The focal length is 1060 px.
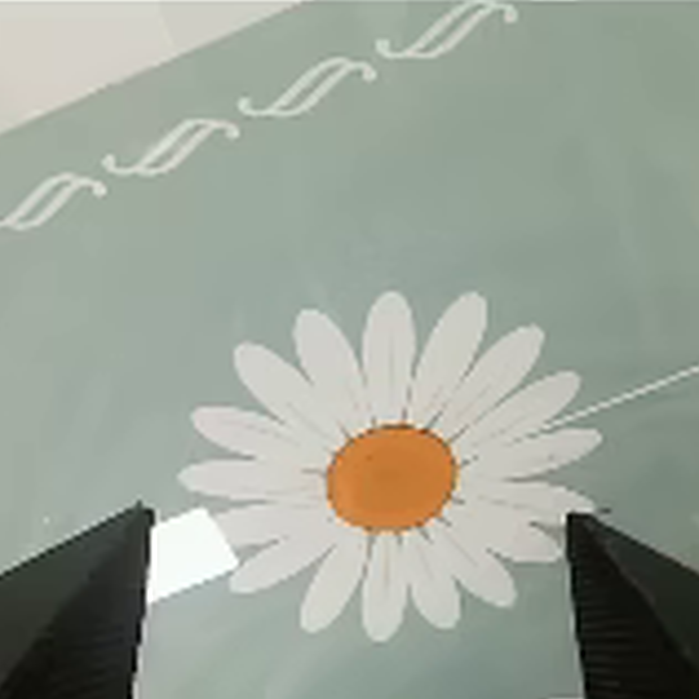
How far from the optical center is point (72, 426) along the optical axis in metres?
0.287

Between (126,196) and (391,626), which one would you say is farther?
(391,626)

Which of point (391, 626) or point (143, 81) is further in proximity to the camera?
point (391, 626)

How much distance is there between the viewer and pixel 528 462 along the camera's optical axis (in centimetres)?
30.4

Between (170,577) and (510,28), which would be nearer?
(510,28)

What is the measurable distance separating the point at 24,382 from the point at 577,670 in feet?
0.650

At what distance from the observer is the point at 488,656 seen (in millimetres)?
339

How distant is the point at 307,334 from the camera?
279 millimetres

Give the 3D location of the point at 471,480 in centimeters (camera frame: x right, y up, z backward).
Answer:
(3.5, -3.8, -30.5)

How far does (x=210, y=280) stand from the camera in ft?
0.885

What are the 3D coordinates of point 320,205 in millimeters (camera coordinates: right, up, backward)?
(-7, 35, -263)

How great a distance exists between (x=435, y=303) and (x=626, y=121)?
65 millimetres

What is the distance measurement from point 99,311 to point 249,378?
0.043 m

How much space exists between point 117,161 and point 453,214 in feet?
0.271

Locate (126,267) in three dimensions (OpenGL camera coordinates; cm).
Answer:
(-5.5, 2.0, -26.6)

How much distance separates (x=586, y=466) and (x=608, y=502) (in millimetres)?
16

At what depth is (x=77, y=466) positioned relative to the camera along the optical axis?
0.960ft

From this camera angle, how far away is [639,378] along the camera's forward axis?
29.4 cm

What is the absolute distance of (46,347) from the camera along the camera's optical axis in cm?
27.5

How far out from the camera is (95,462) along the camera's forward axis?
0.292 metres

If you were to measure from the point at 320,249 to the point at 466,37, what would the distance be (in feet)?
0.203
